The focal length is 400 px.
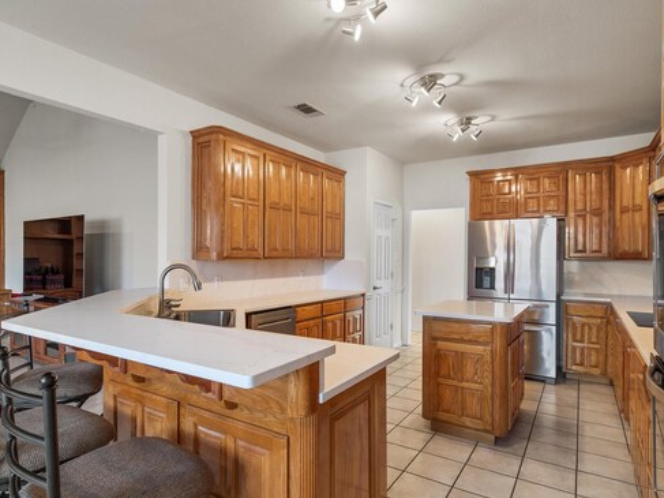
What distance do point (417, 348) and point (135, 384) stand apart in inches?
187

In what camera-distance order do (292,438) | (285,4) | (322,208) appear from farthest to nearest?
(322,208)
(285,4)
(292,438)

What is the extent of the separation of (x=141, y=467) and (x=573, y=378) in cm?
474

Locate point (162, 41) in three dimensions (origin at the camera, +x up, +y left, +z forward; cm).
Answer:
(137, 112, 267)

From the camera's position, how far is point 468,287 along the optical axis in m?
4.86

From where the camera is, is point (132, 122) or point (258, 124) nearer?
point (132, 122)

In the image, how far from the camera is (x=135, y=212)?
458cm

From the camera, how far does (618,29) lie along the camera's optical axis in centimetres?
253

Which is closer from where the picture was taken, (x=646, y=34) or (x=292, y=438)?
(x=292, y=438)

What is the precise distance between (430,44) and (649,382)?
7.41ft

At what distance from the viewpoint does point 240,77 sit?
10.5ft

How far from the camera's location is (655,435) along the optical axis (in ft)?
5.27

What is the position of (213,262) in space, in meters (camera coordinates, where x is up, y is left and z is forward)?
(-0.13, 1.16, 3.92)

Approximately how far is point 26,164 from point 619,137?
8206mm

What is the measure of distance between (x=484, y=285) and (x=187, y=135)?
3591 millimetres

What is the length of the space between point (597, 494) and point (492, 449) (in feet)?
2.13

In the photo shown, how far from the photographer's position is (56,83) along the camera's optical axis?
2699 millimetres

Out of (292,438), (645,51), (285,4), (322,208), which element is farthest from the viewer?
(322,208)

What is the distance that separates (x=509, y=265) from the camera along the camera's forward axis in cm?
460

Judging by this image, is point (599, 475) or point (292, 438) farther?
point (599, 475)

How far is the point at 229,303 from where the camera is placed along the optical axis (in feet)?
12.8

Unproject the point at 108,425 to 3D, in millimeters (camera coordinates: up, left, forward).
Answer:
(-678, 862, 1540)

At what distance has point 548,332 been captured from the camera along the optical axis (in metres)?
4.36
